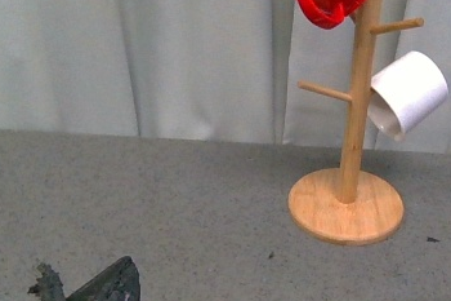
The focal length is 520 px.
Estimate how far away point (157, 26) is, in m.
0.616
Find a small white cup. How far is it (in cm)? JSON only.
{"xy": [410, 89], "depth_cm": 49.6}
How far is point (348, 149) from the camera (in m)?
0.532
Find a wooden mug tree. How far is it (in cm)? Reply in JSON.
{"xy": [344, 206], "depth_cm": 56.8}
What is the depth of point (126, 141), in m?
0.675
